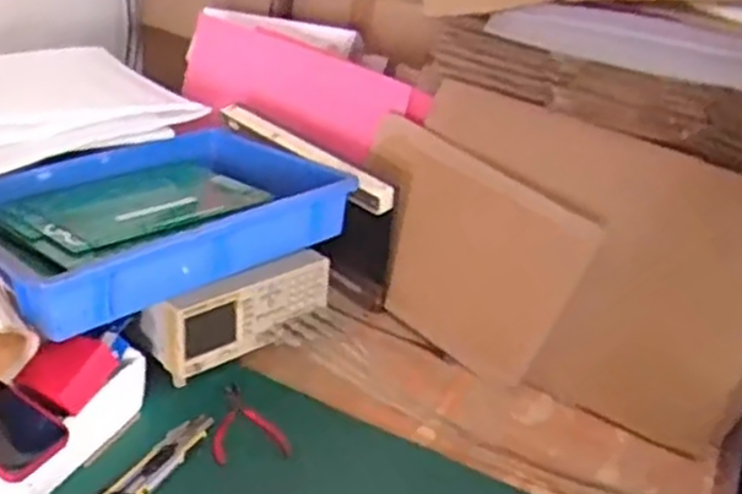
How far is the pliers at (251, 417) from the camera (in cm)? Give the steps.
Edges: (226, 386), (225, 464)
Real size across the view: about 8.5 cm
Size in the image = sqrt((226 - 225)^2 + (464 - 386)^2) = 78 px
Focal length: about 850 px
Distance = focal length * real size / size in the image = 850 * 8.5 / 78 = 92.6 cm
